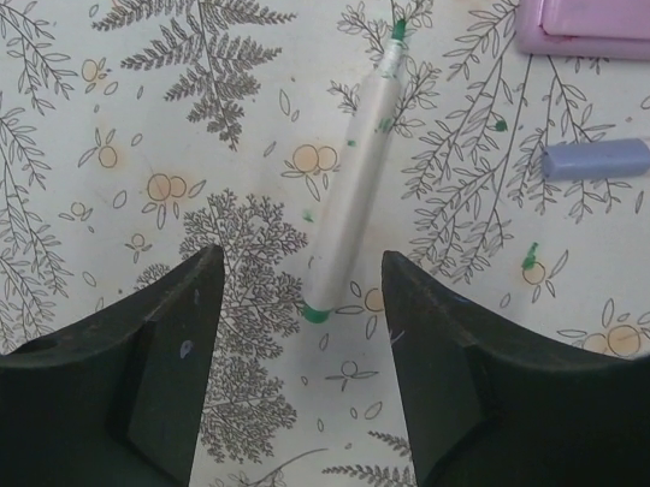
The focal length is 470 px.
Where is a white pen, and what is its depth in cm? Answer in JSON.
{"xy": [352, 195], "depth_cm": 17.6}
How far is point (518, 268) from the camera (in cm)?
17.3
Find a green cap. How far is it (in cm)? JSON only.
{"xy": [313, 315], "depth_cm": 18.4}
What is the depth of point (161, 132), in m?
0.182
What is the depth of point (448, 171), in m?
0.170
